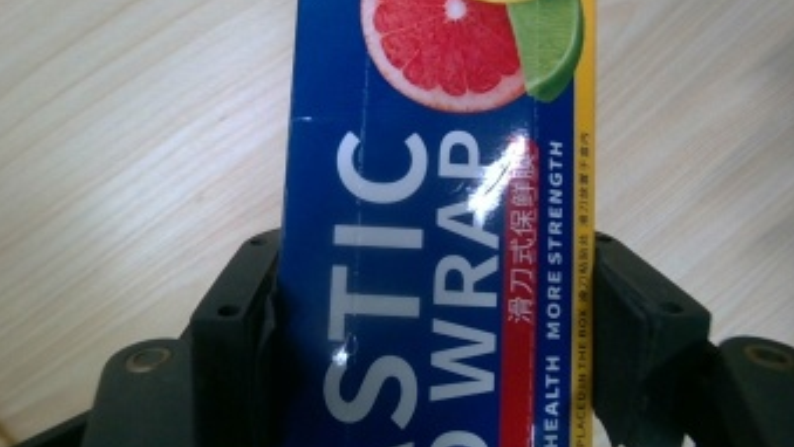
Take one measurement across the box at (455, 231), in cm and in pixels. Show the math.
Physical size ≈ 5.2 cm
Edges: (281, 229), (592, 234)
Size in the image = √((592 − 281)² + (234 − 229)²) = 311 px
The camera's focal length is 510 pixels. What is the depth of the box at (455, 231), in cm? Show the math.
Distance from the camera = focal length × physical size ÷ size in the image = 510 × 5.2 ÷ 311 = 8.5 cm
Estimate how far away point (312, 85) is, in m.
0.086
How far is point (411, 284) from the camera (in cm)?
8.3
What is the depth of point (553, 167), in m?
0.086
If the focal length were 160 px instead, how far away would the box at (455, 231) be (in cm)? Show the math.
Distance from the camera = focal length × physical size ÷ size in the image = 160 × 5.2 ÷ 311 = 2.7 cm
